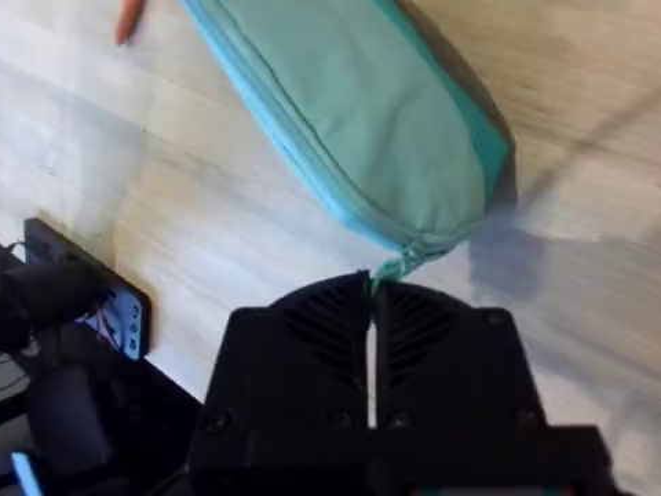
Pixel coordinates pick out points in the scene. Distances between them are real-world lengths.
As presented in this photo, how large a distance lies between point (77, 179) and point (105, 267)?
0.09m

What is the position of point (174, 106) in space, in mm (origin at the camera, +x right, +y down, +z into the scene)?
(-118, -108, 392)

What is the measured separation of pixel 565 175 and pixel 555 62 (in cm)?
5.4

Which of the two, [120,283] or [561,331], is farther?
[120,283]

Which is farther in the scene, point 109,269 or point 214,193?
point 109,269

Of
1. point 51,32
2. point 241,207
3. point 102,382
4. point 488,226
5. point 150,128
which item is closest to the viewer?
point 488,226

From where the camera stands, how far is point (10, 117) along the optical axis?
0.54 meters

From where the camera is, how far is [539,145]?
0.798 ft

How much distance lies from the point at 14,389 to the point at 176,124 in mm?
2774

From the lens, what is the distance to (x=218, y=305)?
16.58 inches

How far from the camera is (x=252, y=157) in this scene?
35.8cm

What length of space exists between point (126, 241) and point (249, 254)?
157 millimetres

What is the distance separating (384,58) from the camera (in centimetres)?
22.0

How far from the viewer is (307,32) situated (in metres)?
0.21

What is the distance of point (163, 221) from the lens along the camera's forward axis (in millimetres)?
435

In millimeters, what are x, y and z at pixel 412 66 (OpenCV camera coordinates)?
(36, -80, 218)

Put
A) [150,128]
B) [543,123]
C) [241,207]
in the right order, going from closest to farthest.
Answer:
[543,123]
[241,207]
[150,128]

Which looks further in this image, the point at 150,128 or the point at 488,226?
the point at 150,128

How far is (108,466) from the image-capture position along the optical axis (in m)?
1.66

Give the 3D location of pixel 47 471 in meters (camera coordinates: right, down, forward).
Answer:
(-0.743, 0.591, 1.394)

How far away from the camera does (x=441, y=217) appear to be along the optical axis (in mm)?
209

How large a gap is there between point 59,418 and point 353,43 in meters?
1.90

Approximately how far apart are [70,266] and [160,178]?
15.4 centimetres
